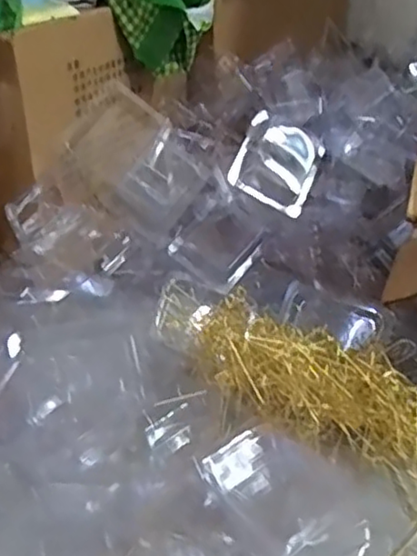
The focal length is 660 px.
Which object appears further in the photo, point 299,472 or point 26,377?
point 26,377

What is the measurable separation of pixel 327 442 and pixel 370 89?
40.5 cm

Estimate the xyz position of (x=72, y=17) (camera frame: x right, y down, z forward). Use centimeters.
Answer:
(-12.6, -24.0, 60.7)

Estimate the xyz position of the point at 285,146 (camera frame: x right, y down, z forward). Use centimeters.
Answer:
(7.2, -12.3, 62.3)

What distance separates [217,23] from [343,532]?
0.58 meters

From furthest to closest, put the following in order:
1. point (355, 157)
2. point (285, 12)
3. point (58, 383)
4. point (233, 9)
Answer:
point (285, 12), point (233, 9), point (355, 157), point (58, 383)

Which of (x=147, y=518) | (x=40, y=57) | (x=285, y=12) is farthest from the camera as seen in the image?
(x=285, y=12)

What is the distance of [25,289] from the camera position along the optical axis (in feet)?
1.83

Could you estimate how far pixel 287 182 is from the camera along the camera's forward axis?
0.62m

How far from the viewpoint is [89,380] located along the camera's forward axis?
53.1cm

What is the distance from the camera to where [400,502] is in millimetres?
473

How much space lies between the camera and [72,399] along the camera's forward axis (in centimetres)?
52.7

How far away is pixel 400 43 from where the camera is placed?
99.9 centimetres

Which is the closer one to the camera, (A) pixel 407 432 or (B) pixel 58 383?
(A) pixel 407 432

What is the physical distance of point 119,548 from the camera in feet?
1.43

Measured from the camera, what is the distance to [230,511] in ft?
1.50

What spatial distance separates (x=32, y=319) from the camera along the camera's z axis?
550mm

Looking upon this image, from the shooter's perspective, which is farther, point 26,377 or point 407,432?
point 26,377

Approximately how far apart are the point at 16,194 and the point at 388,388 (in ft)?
1.23

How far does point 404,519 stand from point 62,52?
19.08 inches

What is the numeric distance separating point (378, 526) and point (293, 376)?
4.51 inches

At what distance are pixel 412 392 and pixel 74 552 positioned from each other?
262 millimetres

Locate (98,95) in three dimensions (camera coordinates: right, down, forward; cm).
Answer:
(-11.2, -18.5, 66.9)
